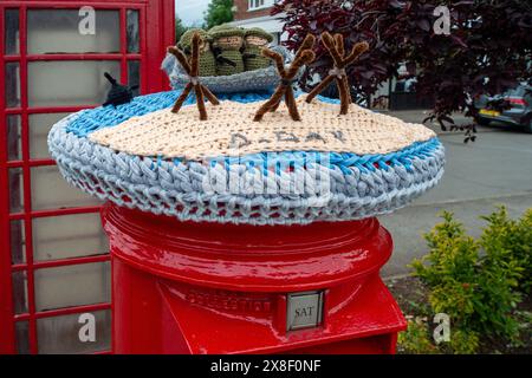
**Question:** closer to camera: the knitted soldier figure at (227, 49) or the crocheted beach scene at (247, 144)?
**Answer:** crocheted beach scene

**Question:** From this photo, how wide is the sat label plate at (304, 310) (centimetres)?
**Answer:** 6.5

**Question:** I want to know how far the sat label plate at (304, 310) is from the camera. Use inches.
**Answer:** 51.2

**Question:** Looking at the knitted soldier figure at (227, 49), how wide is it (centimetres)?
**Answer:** 5.0

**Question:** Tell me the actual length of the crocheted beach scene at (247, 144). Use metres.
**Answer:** 0.576

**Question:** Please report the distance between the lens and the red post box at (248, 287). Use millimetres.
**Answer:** 1270

